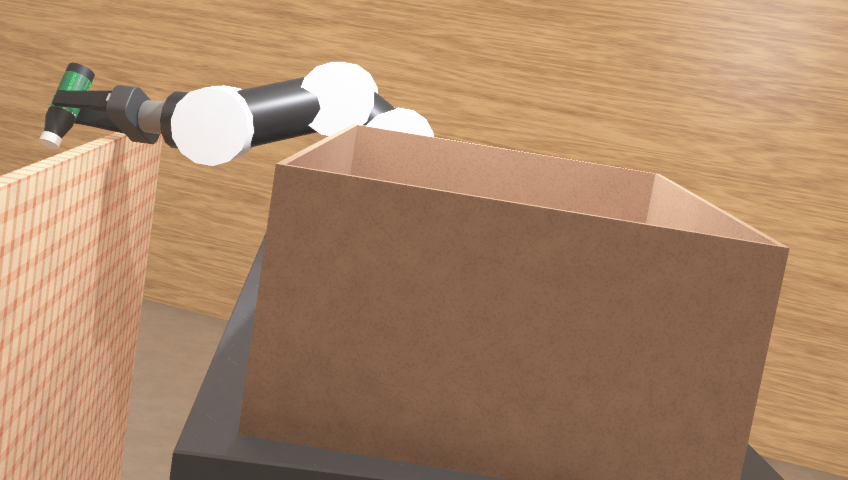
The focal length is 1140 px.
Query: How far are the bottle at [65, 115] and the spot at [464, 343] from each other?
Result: around 1.01 meters
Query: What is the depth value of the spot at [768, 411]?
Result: around 3.84 meters
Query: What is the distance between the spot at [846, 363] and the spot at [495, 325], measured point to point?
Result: around 3.16 meters
